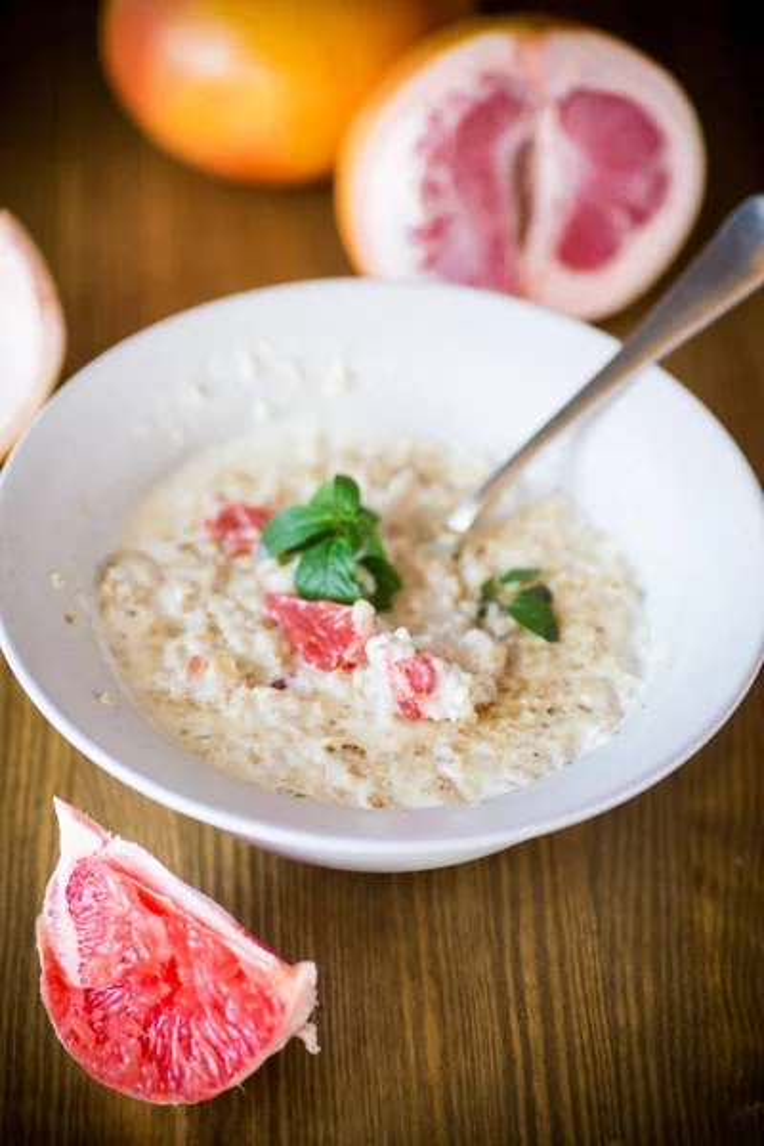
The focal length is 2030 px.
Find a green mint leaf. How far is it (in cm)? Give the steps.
Pixel: (295, 530)
Opposite edges: (262, 541), (329, 516)
Span in pixels = sqrt((329 - 262)**2 + (541 - 516)**2) = 72 px
Physical span ~ 1.9 cm
Depth = focal length * physical span / span in pixels = 2030 * 1.9 / 72 = 53.6 cm
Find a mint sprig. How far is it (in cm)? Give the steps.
Pixel: (335, 547)
Opposite edges: (297, 507), (388, 608)
Span in pixels = sqrt((388 - 297)**2 + (608 - 507)**2) = 136 px
Physical span ~ 3.7 cm
Depth = focal length * physical span / span in pixels = 2030 * 3.7 / 136 = 55.2 cm
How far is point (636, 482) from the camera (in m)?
0.575
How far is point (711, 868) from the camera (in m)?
0.544
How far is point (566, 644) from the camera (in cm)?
54.1
